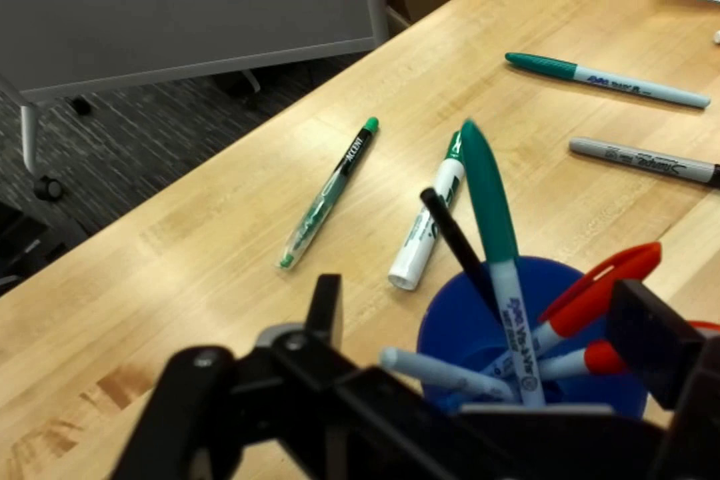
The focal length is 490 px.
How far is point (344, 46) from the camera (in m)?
1.533
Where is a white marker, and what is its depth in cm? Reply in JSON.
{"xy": [439, 374], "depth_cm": 16.2}
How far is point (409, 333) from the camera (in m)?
0.295
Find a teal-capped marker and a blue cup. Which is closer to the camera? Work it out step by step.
Teal-capped marker: pixel (551, 67), depth: about 36.4 cm
Blue cup: pixel (463, 335), depth: about 20.4 cm
Depths: 20.4 < 36.4
Answer: blue cup
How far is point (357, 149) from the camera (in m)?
0.351
